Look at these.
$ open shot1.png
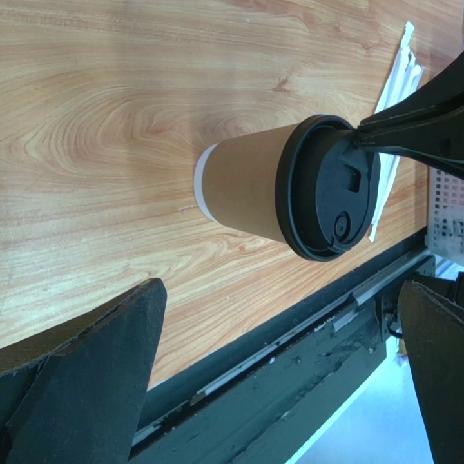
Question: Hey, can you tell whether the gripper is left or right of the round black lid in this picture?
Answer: left

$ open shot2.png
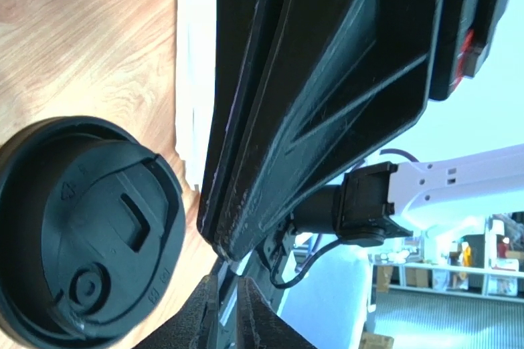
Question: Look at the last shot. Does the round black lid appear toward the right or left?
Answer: left

